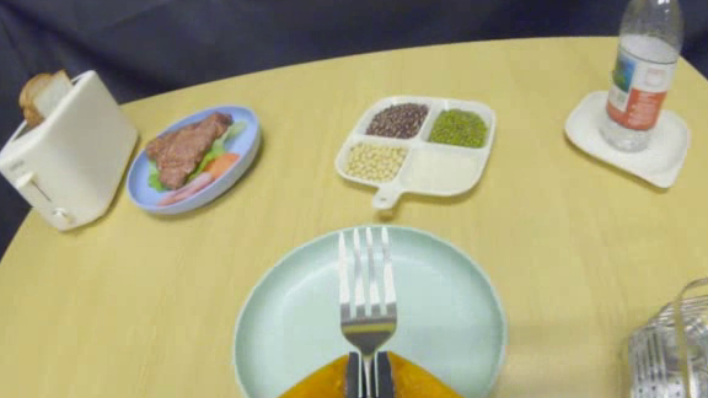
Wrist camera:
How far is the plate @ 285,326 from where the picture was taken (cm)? 29.8 cm.
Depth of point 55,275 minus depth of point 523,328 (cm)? 14.7 cm.
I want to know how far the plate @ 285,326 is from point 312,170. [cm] 21.7 cm.
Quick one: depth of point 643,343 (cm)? 20.0 cm.
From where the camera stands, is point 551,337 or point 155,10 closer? Point 551,337.
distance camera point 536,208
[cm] 33.8 cm.
